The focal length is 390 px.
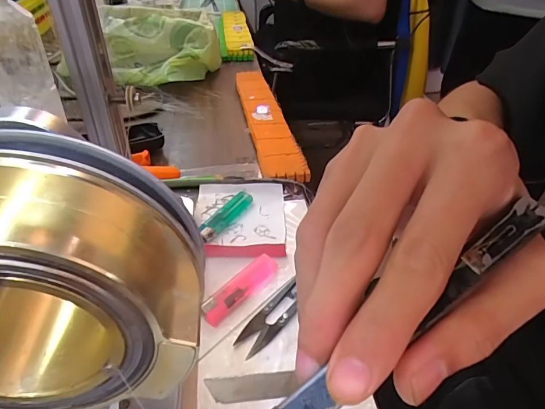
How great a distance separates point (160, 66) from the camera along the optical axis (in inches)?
26.47

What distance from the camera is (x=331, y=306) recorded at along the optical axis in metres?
0.123

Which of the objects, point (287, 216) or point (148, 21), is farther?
point (148, 21)

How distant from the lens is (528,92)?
0.961 ft

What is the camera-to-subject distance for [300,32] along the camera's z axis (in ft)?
3.603

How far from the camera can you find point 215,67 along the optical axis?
2.451 ft

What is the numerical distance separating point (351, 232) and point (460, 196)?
35 mm

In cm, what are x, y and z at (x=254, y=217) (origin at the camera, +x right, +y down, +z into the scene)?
(-2.0, 1.3, 41.9)

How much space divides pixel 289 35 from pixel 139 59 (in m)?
0.543

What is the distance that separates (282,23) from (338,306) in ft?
3.640

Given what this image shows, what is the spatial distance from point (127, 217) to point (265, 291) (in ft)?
0.735

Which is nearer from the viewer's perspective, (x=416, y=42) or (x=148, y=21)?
(x=148, y=21)

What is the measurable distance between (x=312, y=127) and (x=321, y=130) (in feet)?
0.167

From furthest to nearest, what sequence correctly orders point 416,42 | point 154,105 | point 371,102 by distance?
point 371,102
point 416,42
point 154,105

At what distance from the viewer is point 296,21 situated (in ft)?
3.536

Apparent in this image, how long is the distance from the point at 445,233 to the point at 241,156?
0.419 m

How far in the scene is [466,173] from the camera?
0.121 metres

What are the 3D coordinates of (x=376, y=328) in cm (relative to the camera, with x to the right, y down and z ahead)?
(2.9, 3.5, 11.4)

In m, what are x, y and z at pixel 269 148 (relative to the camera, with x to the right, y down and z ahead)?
(-0.004, -0.073, 0.510)

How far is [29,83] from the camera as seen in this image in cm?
48.8

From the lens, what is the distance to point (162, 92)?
650mm

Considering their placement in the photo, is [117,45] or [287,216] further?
[117,45]

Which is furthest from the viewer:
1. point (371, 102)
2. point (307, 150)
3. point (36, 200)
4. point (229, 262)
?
point (307, 150)
